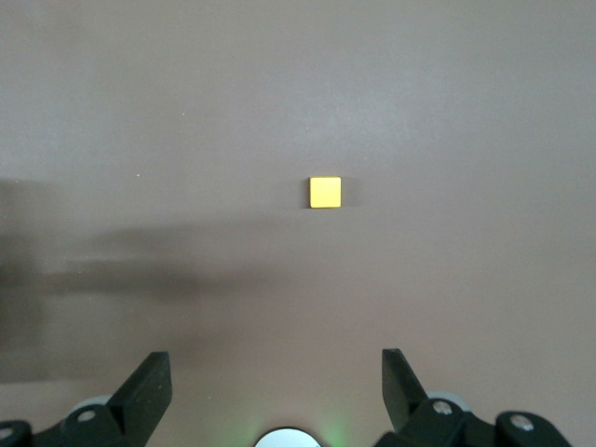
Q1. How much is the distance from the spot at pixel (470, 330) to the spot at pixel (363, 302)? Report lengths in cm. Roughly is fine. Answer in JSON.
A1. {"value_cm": 22}

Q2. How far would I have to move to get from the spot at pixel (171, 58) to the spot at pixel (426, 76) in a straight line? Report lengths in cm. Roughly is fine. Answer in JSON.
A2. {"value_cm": 44}

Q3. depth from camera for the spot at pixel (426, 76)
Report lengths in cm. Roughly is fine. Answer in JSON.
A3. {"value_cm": 62}

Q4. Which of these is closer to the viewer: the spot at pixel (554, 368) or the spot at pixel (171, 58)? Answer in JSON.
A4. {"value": "spot at pixel (171, 58)"}

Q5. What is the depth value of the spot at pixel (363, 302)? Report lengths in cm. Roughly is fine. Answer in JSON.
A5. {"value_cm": 69}

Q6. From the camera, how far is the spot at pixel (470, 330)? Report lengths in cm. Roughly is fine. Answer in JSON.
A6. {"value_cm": 70}

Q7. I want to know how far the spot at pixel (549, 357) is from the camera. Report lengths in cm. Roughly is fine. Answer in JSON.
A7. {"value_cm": 71}

